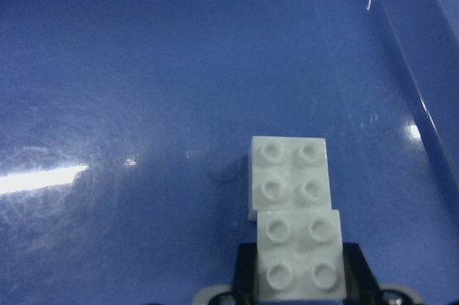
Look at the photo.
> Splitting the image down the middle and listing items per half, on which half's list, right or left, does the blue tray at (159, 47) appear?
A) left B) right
A
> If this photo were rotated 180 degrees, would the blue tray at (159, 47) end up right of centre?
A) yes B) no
A
